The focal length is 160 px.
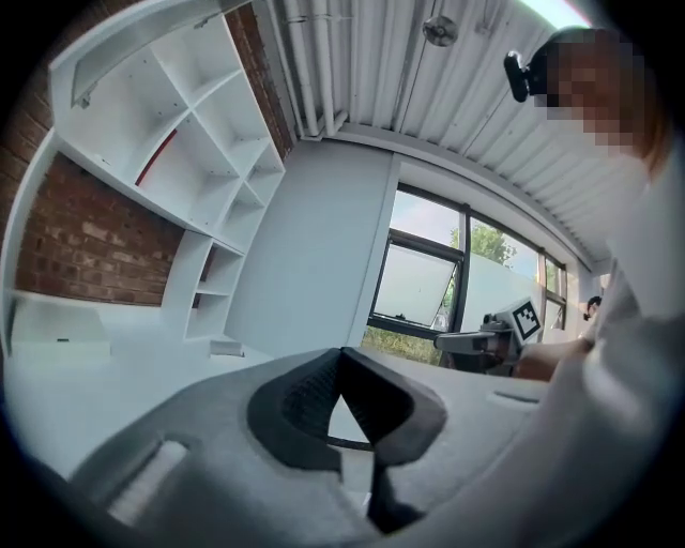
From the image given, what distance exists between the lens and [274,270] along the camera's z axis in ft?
3.930

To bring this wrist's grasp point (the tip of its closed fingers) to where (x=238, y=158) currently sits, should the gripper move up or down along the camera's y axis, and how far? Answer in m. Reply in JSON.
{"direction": "up", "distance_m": 0.666}

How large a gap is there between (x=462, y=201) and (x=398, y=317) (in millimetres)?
1588

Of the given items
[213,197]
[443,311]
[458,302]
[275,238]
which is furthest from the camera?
[443,311]

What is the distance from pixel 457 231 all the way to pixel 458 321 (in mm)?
1021

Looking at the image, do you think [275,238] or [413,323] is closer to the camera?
[275,238]

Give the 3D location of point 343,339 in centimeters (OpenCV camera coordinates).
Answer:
(0.0, 48.6, 110.4)

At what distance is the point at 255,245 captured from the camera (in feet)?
4.065

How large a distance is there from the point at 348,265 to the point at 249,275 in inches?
31.19

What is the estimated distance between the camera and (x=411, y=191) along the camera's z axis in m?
1.668

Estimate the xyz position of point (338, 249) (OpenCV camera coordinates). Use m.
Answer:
(-0.033, -0.172, 1.226)

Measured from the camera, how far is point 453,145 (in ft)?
4.106

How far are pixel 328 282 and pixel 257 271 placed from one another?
1.896 ft

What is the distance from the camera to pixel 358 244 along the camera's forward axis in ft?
4.051

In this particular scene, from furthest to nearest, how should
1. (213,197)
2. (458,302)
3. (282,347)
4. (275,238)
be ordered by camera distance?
(458,302), (275,238), (282,347), (213,197)

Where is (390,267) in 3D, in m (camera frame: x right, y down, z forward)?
(0.487, -0.053, 1.626)

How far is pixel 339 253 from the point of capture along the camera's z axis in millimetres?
1222

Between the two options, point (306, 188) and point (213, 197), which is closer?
point (213, 197)

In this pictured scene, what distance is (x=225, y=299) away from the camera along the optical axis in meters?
0.823

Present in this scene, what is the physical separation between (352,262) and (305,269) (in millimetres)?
359

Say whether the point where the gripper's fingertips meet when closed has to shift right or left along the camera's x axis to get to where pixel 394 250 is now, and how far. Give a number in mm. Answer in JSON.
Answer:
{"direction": "right", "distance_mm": 532}

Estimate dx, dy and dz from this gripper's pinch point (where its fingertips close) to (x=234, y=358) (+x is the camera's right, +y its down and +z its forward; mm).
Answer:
(-518, 353, 516)

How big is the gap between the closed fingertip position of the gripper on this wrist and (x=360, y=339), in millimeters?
1085

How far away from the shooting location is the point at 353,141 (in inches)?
55.37

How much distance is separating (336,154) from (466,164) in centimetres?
138.1

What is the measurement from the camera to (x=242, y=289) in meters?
1.171

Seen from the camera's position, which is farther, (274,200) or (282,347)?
(274,200)
